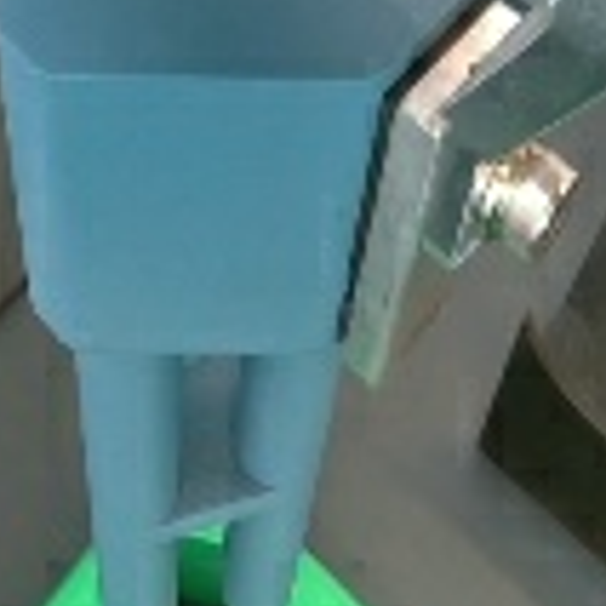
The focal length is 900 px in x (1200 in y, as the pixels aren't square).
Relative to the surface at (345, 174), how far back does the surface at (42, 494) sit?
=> approximately 26.4 cm
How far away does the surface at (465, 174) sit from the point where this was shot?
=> approximately 13.0 cm
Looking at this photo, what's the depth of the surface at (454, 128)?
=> approximately 12.7 cm
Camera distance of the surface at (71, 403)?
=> approximately 42.4 cm
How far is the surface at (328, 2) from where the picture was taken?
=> approximately 13.0 cm
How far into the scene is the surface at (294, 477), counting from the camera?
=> approximately 20.2 cm
